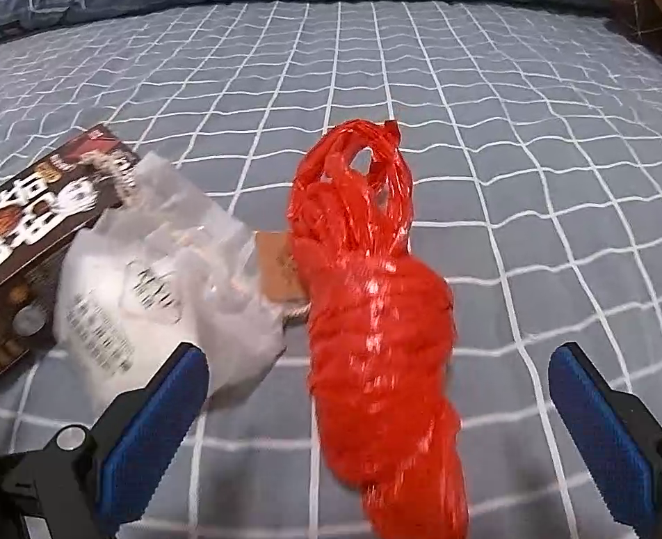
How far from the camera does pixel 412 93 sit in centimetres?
34.2

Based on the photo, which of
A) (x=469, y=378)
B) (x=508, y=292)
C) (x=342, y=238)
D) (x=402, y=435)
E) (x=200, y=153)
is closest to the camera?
(x=402, y=435)

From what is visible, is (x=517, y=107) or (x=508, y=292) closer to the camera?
(x=508, y=292)

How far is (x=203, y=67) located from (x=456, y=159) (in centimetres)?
29.6

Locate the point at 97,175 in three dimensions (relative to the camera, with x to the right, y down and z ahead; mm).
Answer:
(-119, -44, 190)

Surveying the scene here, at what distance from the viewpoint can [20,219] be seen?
171mm

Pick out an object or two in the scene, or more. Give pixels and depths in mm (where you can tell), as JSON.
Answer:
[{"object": "white bag", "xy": [163, 294], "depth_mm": 159}, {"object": "box", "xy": [10, 259]}, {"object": "red bag", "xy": [379, 329], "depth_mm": 135}]

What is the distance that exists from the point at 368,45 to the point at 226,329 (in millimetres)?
393

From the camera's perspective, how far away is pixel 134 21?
55.4 centimetres

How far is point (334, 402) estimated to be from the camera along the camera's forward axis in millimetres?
135

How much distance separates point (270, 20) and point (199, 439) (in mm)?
542

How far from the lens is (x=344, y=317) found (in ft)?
0.46

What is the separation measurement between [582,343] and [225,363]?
0.16 metres

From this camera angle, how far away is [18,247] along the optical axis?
0.16m

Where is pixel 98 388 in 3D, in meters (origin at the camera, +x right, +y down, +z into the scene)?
(-0.091, 0.047, 0.145)

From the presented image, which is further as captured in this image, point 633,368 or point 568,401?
point 633,368

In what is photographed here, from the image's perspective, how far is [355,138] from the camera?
0.579ft

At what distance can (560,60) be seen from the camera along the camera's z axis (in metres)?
0.42
